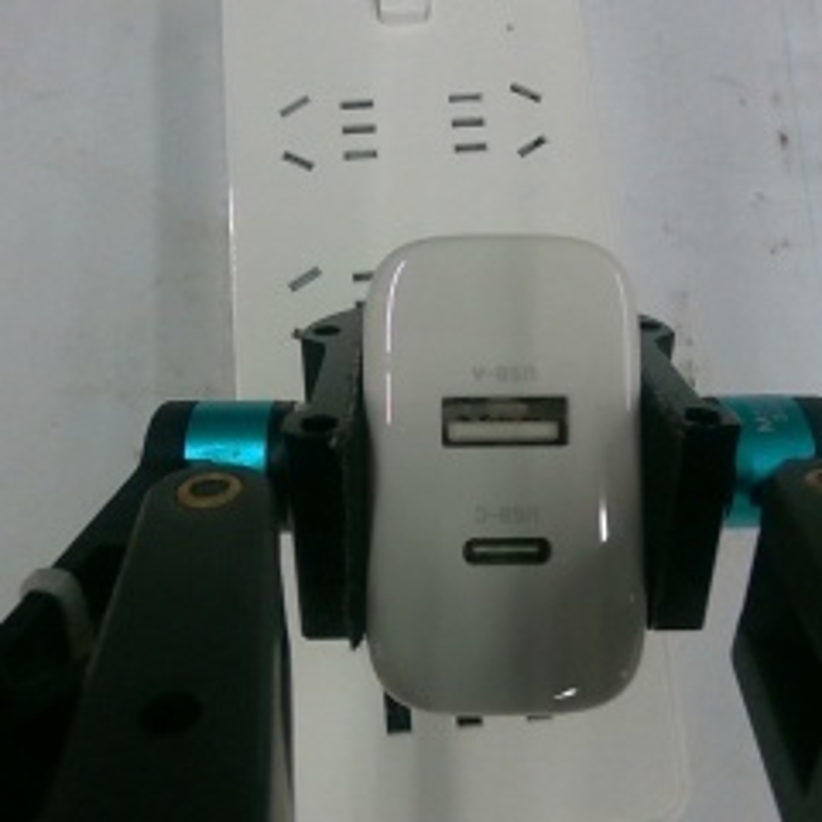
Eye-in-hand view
(1) If both were identical tools, which would look larger to this wrist camera, the white power strip located at (433, 155) or the white USB charger located at (501, 491)?
Solution: The white USB charger
(2) Does the white power strip located at (433, 155) fail to be farther from the lens than the white USB charger located at (501, 491)?
Solution: No
